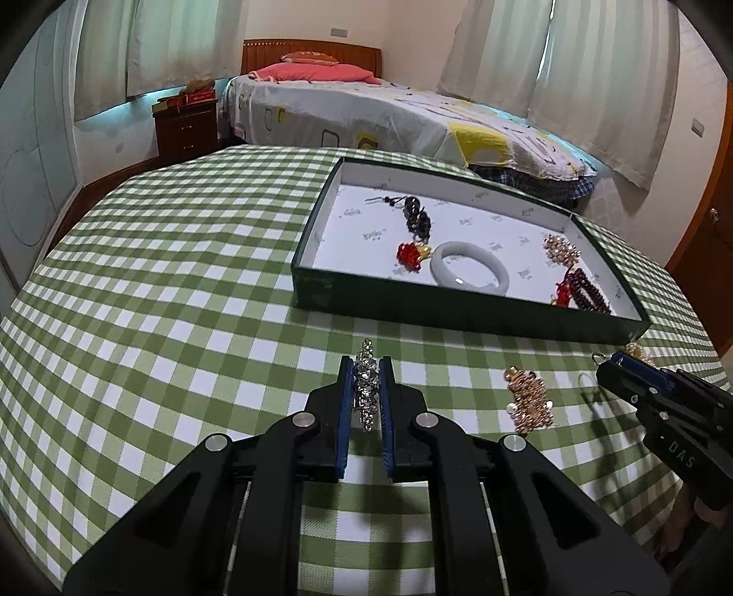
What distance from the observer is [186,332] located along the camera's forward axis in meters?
0.150

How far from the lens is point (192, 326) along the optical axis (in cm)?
15.4

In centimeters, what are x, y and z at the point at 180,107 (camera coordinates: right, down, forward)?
(-121.6, -122.5, 122.3)

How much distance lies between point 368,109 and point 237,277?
0.617 meters

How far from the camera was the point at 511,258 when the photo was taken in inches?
10.14

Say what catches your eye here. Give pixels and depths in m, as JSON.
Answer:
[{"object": "tray", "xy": [459, 306], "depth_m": 0.166}]

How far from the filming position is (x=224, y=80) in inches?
57.02

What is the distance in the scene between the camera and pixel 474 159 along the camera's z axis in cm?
53.7

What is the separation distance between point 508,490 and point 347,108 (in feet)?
2.714

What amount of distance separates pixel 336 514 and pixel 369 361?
7.5cm

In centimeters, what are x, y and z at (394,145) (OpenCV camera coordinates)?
(6.2, -34.0, 57.5)

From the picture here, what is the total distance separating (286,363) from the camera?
149 mm

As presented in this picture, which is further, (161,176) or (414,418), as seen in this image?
(161,176)

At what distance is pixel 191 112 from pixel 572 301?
2121mm

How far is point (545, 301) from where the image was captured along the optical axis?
218mm

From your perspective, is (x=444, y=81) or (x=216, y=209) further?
(x=444, y=81)

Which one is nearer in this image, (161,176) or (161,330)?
(161,330)

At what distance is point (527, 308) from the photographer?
0.534 ft
